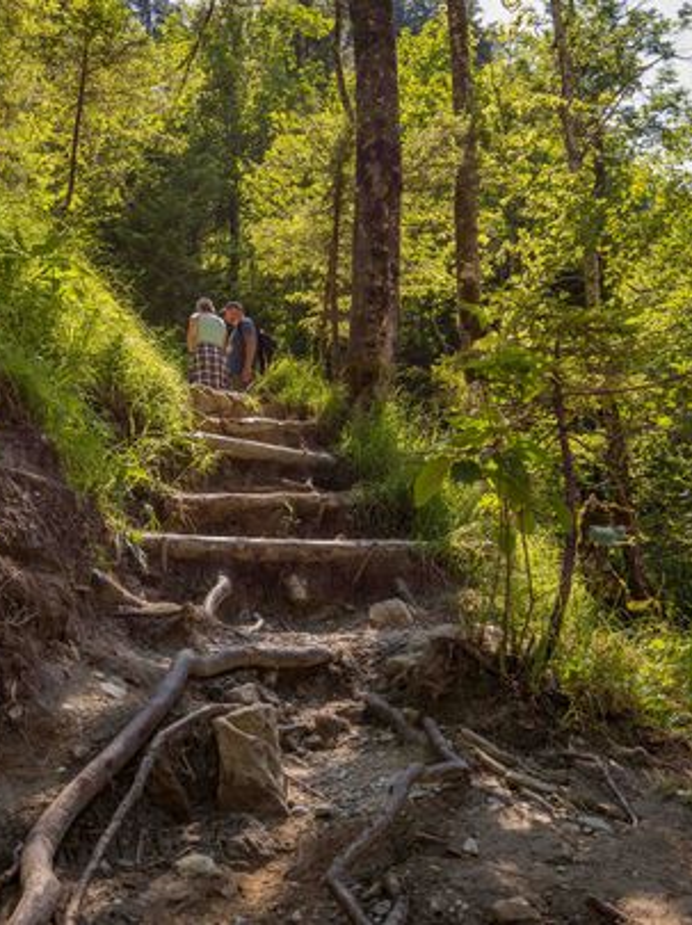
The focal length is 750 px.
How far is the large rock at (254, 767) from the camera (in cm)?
255.3
